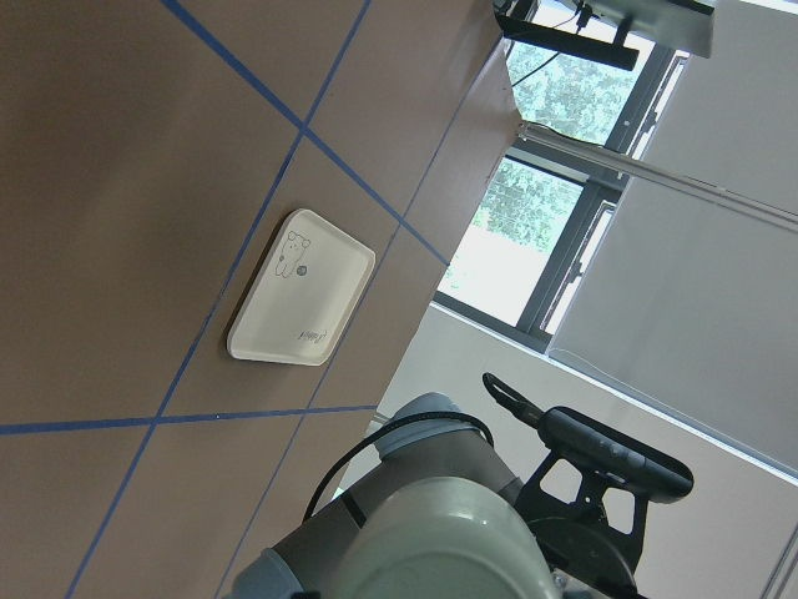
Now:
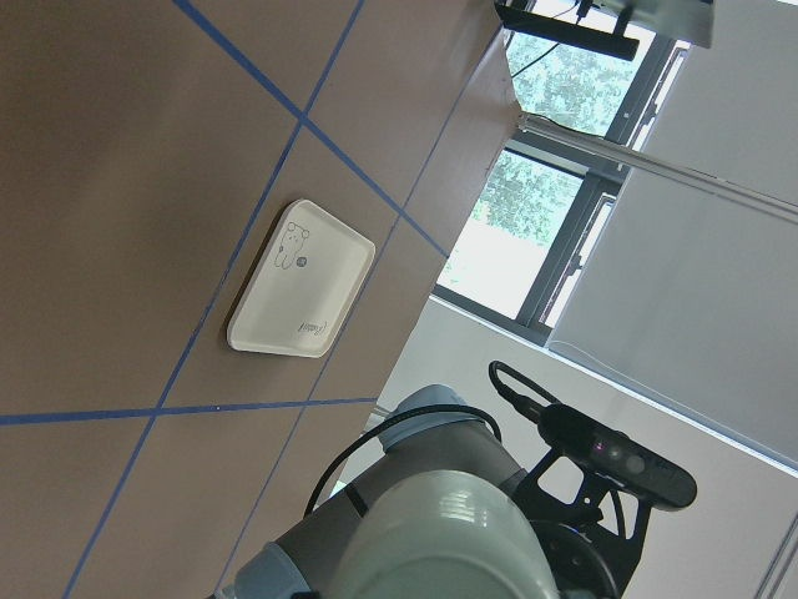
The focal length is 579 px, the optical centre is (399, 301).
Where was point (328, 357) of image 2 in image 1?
[328, 365]
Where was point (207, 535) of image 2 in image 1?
[206, 544]
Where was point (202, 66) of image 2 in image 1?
[204, 78]
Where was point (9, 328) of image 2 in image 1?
[10, 339]
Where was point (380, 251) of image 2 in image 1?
[381, 259]
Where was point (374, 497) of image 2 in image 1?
[370, 506]
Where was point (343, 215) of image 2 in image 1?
[344, 224]
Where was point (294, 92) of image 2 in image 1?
[296, 103]
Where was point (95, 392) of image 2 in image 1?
[95, 401]
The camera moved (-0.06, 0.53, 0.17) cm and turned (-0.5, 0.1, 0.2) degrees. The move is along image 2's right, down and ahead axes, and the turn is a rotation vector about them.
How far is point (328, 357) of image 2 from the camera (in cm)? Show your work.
In image 1: (328, 365)
Lens distortion: small
With the camera's turn undone = (328, 365) rotated by (0.5, -0.1, -0.2) degrees = (327, 360)
Shift in y = 360 − 357 = 3 px, too small to triangulate
Depth ≈ 106.4 cm
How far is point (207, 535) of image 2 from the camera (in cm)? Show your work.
In image 1: (206, 544)
Lens distortion: small
With the camera's turn undone = (206, 544) rotated by (0.5, -0.1, -0.2) degrees = (206, 539)
Shift in y = 539 − 535 = 4 px, too small to triangulate
Depth ≈ 95.8 cm
